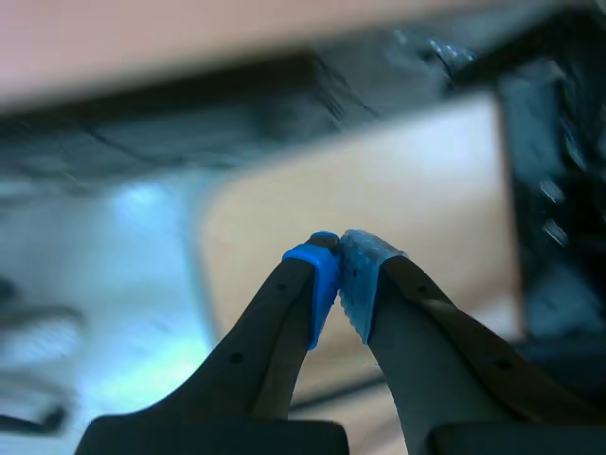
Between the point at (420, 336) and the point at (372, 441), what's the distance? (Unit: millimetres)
About 275 millimeters.

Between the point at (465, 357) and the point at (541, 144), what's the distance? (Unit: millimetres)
About 271 millimeters.

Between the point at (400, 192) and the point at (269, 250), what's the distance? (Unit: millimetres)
About 108 millimeters.

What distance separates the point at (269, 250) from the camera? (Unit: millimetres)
About 283 millimeters.

